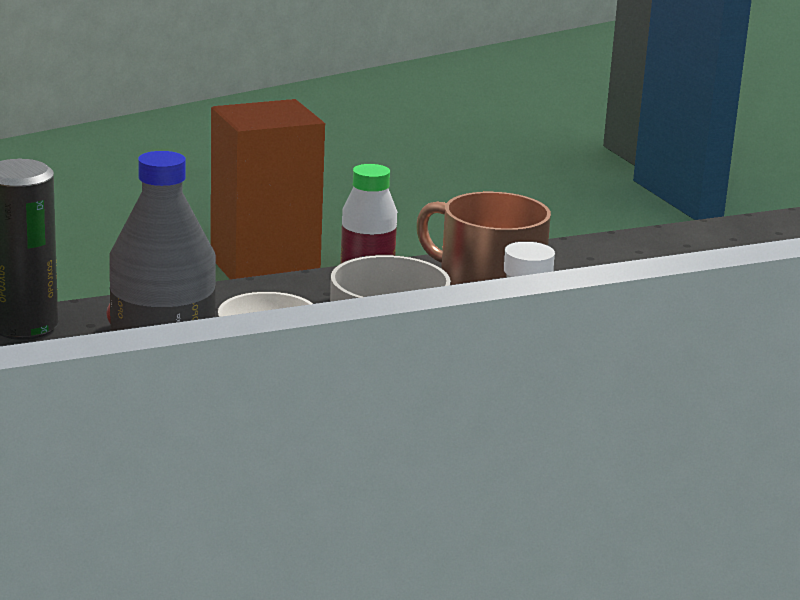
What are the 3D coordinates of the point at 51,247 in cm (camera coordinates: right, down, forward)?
(-27.0, -4.1, 140.1)

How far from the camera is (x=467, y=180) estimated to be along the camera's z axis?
15.012ft

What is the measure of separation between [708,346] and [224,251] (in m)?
3.14

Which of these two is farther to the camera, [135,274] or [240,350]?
[135,274]

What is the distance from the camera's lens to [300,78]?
5285 mm

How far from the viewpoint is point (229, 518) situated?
30.06 inches

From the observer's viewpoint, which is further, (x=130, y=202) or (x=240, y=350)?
(x=130, y=202)

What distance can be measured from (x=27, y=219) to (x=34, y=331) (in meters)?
0.09

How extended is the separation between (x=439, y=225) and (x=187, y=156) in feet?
2.49

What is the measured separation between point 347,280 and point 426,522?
594 millimetres

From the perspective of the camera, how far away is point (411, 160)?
469.5 centimetres

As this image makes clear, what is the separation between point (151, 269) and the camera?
1155mm

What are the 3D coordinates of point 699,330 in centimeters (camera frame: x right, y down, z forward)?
(13.8, 1.4, 83.1)

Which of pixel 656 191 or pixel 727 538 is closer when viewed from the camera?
pixel 727 538

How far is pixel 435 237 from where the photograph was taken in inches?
165.69

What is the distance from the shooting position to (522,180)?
15.075 ft

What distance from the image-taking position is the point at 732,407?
33.78 inches
